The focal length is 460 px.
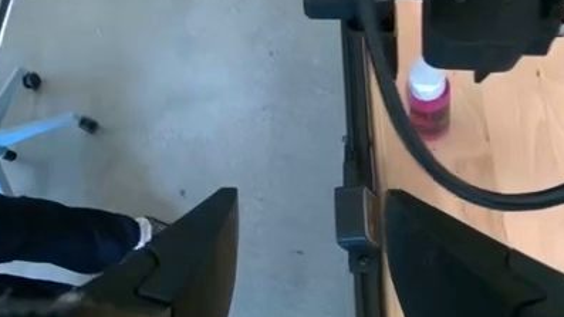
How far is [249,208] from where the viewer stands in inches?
54.09

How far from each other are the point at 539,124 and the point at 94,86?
5.380ft

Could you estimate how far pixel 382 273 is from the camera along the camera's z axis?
1.329ft

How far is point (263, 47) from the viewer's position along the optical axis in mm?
1545

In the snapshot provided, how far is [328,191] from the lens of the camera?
4.342ft

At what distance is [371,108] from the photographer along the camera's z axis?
45.3cm

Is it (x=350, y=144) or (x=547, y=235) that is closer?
(x=547, y=235)

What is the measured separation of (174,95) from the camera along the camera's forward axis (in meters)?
1.59

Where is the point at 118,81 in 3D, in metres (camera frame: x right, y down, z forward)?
(-0.609, -0.287, 1.690)

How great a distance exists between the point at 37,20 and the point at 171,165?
104.8 centimetres

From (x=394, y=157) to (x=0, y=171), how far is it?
1553mm

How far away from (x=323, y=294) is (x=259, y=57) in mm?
781

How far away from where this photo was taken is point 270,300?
1272mm

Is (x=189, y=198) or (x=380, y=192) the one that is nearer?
(x=380, y=192)

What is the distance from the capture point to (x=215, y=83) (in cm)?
155.7

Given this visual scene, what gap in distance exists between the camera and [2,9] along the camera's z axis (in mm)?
2067

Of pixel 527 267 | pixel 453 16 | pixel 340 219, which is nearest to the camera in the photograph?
pixel 527 267

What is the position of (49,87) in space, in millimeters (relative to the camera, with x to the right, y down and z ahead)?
(-927, -283, 1794)

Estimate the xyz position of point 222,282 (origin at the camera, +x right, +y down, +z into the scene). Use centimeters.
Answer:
(-1.1, 2.3, 8.8)

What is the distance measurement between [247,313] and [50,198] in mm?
842

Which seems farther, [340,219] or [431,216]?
[340,219]

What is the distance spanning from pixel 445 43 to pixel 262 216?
1.17 meters

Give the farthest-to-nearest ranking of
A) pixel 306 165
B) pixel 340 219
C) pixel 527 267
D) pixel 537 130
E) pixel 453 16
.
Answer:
pixel 306 165 > pixel 537 130 > pixel 340 219 > pixel 453 16 > pixel 527 267
